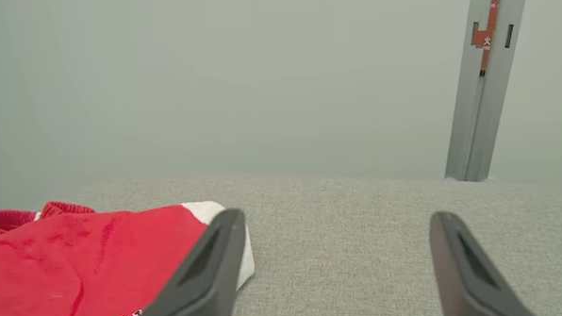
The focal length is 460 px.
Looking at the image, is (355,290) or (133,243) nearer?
(355,290)

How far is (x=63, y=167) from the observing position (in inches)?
34.56

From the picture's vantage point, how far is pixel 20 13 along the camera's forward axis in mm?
777

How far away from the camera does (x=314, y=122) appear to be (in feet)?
2.57

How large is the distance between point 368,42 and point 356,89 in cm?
7.4

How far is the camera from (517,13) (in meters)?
0.68

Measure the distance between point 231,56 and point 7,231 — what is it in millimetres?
470

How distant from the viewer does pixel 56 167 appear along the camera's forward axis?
2.887 feet

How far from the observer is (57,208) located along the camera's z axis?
1.176ft

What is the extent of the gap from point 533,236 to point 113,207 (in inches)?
15.17

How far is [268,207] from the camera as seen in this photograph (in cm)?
42.7

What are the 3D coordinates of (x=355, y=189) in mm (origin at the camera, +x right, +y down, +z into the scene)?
(75, 32, 464)

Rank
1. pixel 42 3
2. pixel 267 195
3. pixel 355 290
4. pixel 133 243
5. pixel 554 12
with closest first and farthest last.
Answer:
pixel 355 290 < pixel 133 243 < pixel 267 195 < pixel 554 12 < pixel 42 3

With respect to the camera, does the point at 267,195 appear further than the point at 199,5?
No

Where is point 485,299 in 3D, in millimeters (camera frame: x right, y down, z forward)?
(35, 24, 75)

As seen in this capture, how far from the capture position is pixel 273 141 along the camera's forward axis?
2.644ft

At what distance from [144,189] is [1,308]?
0.780ft

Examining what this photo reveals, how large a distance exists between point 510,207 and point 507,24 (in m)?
0.39

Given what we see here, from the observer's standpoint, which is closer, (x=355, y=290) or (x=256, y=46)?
(x=355, y=290)

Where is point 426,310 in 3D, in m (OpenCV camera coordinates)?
(0.095, 0.099, 0.286)

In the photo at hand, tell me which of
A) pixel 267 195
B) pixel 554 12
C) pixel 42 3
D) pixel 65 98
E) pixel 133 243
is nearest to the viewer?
pixel 133 243

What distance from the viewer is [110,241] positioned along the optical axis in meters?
0.34

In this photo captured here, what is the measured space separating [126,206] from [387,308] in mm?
278
